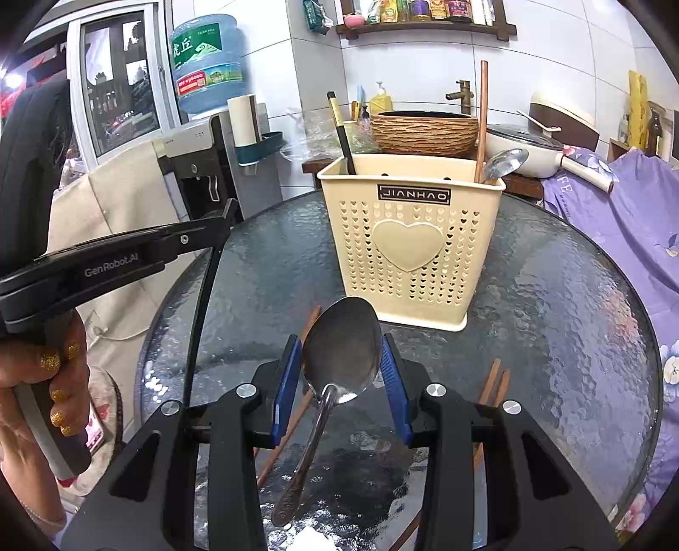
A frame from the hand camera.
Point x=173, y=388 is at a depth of 0.224 m.
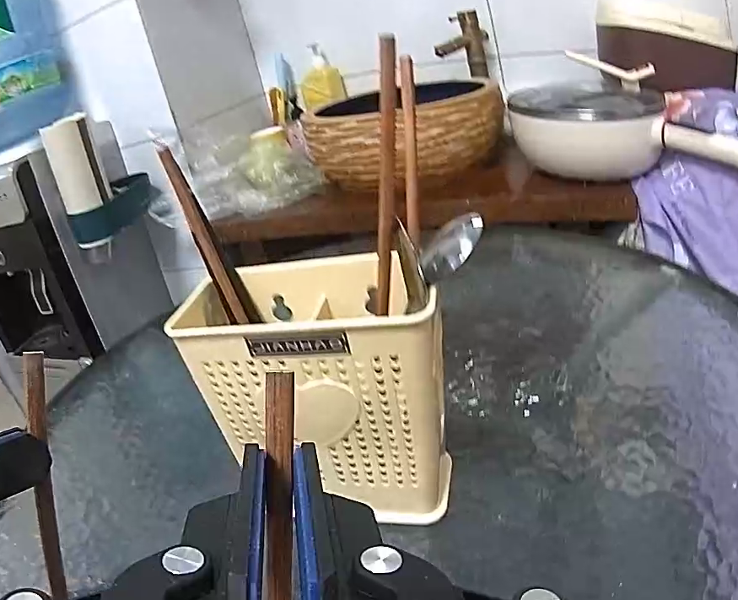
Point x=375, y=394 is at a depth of 0.260 m.
